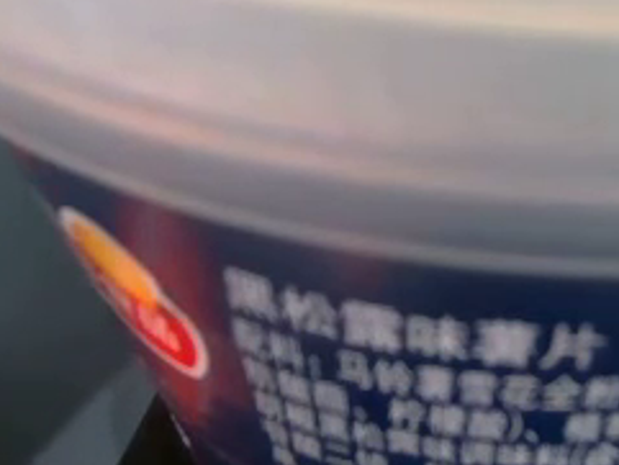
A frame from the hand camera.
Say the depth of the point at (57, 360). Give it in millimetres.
I'd say 278 mm.
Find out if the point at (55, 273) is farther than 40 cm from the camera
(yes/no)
no
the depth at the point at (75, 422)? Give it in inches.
Depth: 10.4 in.
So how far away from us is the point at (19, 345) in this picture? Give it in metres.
Close to 0.283 m.
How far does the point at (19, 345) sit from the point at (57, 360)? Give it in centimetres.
Roughly 1.6 cm.
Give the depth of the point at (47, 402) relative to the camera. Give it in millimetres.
I'd estimate 270 mm.
